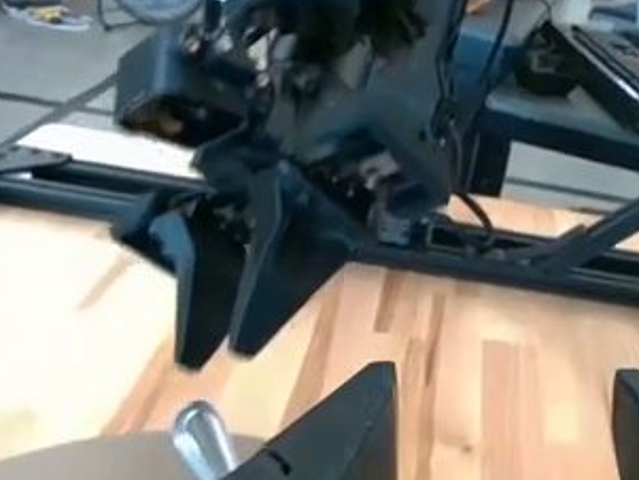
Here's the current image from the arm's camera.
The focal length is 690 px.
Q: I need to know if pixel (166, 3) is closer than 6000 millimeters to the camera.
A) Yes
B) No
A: A
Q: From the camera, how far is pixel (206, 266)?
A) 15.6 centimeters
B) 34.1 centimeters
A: B
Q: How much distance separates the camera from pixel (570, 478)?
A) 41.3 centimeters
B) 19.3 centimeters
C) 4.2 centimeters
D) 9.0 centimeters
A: A
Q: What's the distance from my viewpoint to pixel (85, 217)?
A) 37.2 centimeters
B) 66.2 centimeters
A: B
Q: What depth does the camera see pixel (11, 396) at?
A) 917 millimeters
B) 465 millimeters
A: B
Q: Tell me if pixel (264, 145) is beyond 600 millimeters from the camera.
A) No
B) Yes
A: A
